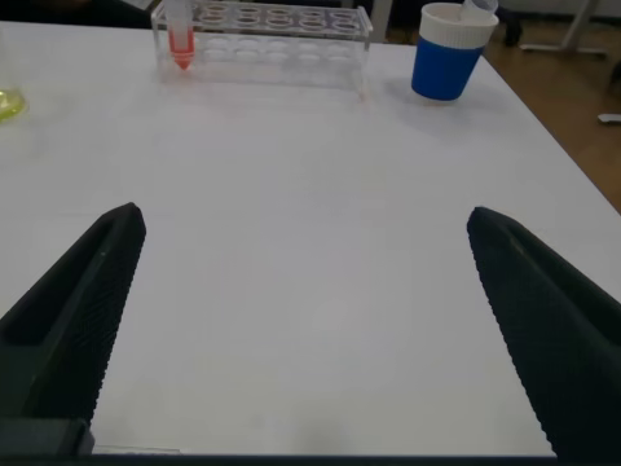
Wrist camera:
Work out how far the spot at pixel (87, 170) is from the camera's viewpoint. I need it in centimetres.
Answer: around 35.2 centimetres
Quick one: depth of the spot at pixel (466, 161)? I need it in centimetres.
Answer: around 42.2 centimetres
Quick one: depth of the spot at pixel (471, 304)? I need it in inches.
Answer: around 11.7 inches
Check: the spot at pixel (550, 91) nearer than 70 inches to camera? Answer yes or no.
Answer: no
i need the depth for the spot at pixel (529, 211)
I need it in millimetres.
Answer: around 377 millimetres
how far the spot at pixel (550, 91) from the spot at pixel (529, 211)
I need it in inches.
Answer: around 93.9 inches
